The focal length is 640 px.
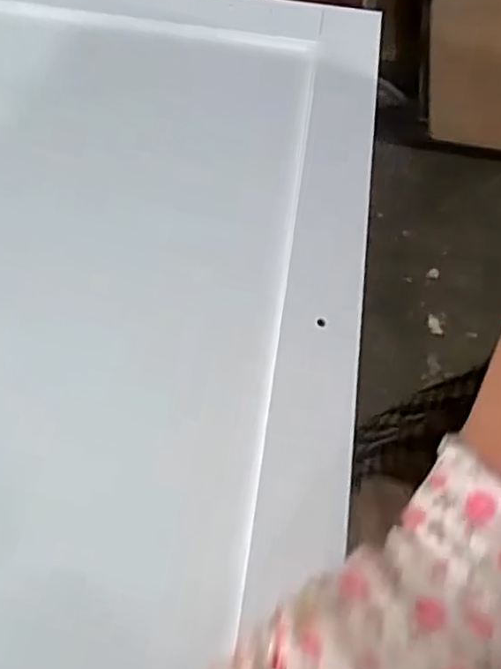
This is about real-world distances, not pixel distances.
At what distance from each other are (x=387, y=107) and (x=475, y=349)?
0.585 meters

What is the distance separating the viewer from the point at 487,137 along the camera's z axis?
1.385 m

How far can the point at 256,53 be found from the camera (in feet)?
1.495

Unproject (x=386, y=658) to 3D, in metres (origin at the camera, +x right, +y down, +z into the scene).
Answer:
(0.047, 0.114, 0.257)

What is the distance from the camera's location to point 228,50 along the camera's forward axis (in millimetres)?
456

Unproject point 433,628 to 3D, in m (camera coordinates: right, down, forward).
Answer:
(0.065, 0.106, 0.264)

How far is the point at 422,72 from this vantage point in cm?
146.9

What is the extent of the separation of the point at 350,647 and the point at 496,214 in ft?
4.386

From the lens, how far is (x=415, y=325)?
1.366 m

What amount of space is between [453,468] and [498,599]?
5.1cm

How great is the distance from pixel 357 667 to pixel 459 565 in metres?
0.056

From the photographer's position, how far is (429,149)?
1.502m

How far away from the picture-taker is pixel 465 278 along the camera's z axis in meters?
1.399

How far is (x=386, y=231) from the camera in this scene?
1438 mm

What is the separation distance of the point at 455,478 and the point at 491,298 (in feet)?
3.815

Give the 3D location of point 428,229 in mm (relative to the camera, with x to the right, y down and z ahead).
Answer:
(381, -239, 1436)

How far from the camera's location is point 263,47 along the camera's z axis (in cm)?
45.7
